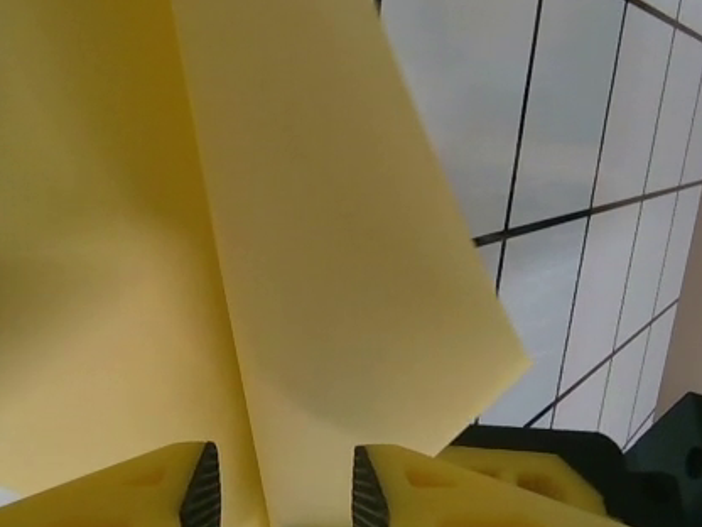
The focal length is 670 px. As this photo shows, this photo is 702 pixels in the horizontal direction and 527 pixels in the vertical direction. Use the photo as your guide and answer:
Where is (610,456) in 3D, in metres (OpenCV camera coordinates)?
(0.054, 0.041, 0.149)

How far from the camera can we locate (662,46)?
0.379 metres

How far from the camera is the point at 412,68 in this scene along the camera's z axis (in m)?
0.180

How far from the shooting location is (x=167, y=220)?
0.403 ft

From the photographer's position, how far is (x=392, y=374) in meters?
0.127

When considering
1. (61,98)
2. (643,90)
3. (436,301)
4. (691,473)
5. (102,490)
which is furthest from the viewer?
(643,90)

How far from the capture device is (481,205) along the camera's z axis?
0.770ft

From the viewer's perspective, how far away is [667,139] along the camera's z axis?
0.438m

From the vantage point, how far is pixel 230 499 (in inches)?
5.83

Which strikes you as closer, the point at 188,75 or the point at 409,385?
the point at 188,75

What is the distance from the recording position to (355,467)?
3.75 inches

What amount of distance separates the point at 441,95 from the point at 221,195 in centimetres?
9.9

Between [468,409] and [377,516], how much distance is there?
0.054m

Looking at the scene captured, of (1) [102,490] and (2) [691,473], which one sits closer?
(1) [102,490]

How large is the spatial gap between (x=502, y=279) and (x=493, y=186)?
0.143 feet

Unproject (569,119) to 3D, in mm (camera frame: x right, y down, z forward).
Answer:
(91, -61, 287)

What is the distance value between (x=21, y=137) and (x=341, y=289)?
0.193 ft

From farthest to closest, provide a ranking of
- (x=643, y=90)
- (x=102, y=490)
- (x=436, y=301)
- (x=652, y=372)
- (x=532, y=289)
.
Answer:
1. (x=652, y=372)
2. (x=643, y=90)
3. (x=532, y=289)
4. (x=436, y=301)
5. (x=102, y=490)

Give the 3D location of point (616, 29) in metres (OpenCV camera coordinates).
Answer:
(0.119, -0.106, 0.309)

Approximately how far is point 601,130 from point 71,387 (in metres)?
0.281

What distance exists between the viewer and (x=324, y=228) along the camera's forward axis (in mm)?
116

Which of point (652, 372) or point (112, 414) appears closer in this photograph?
point (112, 414)

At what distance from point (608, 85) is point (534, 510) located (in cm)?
28.4
